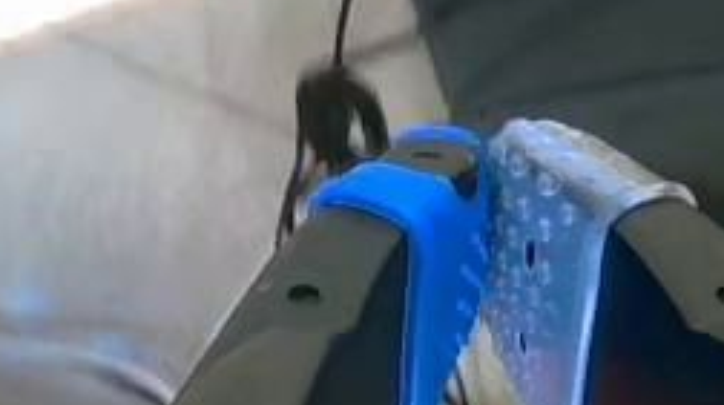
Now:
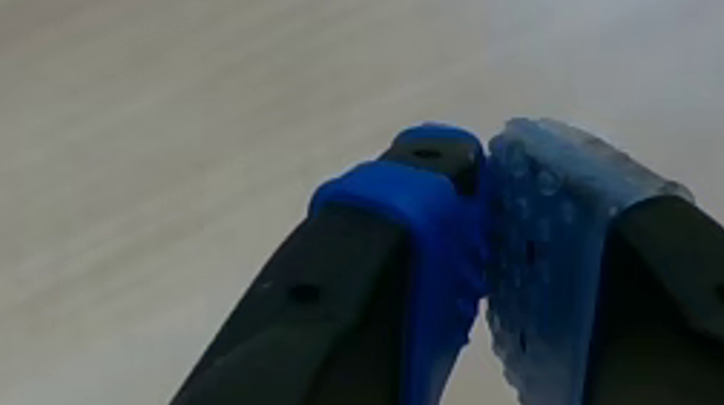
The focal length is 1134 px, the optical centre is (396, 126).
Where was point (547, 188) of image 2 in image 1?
on the gripper
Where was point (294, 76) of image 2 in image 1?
out of view
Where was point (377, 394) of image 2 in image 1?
on the gripper
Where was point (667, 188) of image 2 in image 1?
on the gripper
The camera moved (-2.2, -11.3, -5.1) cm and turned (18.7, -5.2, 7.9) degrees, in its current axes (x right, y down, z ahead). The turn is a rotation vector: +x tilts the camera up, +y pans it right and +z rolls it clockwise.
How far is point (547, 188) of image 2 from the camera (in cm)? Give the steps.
Same point in image 1: it moves with the camera, so can't triangulate
Estimated depth ≈ 11.1 cm
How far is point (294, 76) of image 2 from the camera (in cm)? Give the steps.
Same point in image 1: out of view, so can't triangulate
Estimated depth ≈ 21.3 cm
